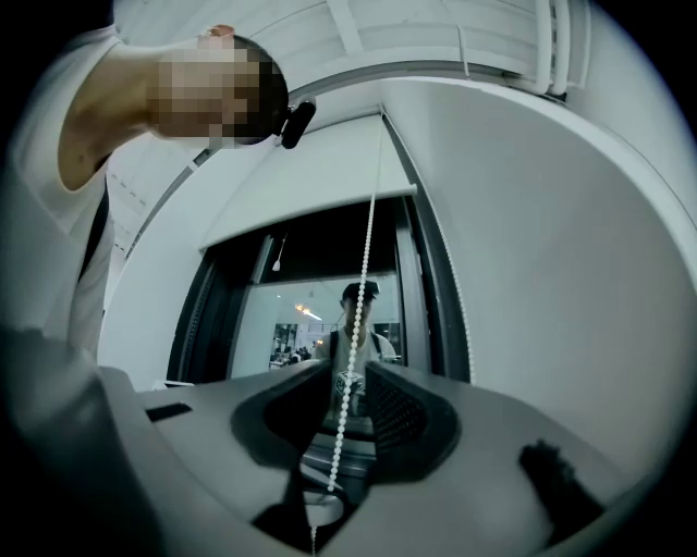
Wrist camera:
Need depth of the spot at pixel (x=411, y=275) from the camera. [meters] Its depth is about 0.290m.
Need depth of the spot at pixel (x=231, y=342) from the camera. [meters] Its depth is about 0.534m.
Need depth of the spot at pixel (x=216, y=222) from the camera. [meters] Its depth is about 0.540m.
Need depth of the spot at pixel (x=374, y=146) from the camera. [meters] Its depth is about 0.477m.
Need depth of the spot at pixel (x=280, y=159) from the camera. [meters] Its depth is about 0.671m.
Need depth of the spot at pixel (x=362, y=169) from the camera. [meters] Its depth is about 0.412m.
